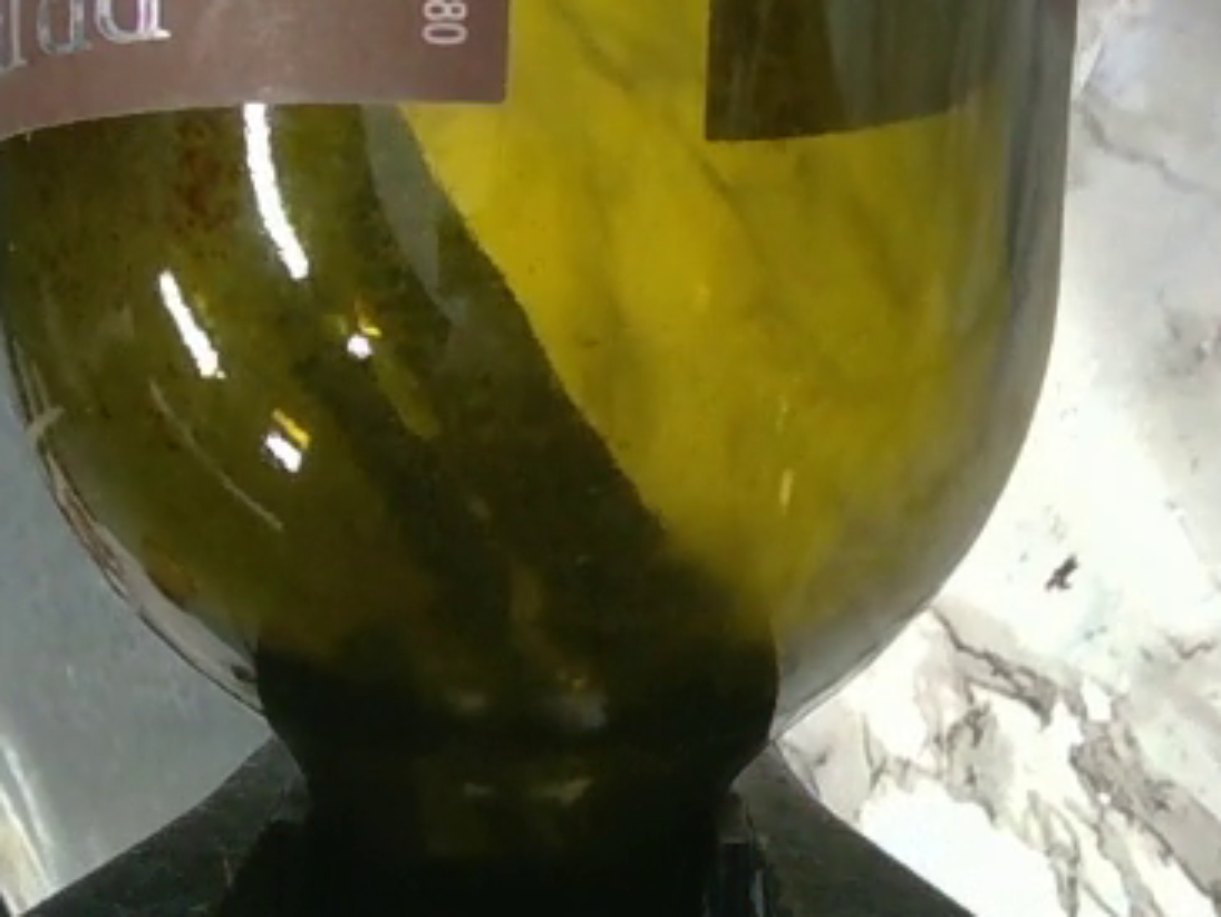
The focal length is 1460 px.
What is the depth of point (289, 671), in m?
0.10
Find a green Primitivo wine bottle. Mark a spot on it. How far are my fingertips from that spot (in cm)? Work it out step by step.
Where the fingertips would meet: at (538, 709), depth ≈ 14.9 cm
Green Primitivo wine bottle: at (526, 28), depth ≈ 8.2 cm
Ahead = object depth - fingertip depth = 8.2 - 14.9 = -6.7 cm
Right of the fingertips ≈ 0.2 cm
Down from the fingertips ≈ -4.7 cm
Total distance = sqrt(ahead^2 + right^2 + down^2) = sqrt((-6.7)^2 + 0.2^2 + (-4.7)^2) = 8.2 cm
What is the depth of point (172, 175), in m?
0.09
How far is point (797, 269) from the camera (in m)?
0.09
